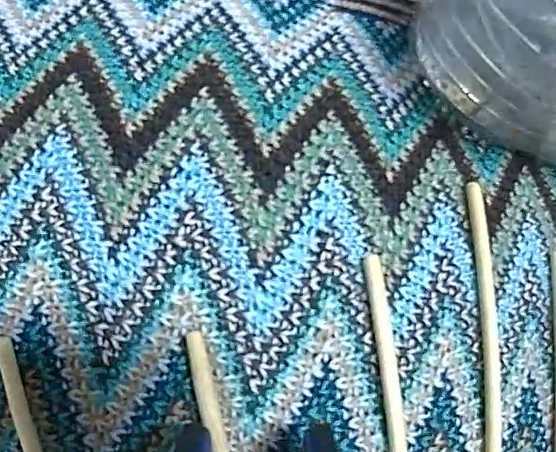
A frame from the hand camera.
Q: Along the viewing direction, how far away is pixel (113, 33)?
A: 161mm.
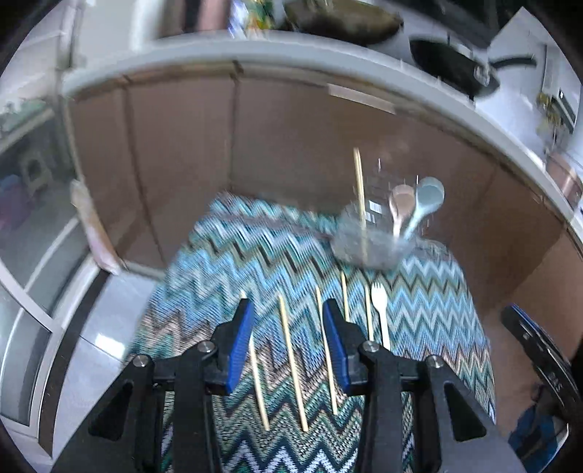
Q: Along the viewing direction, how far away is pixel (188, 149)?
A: 399mm.
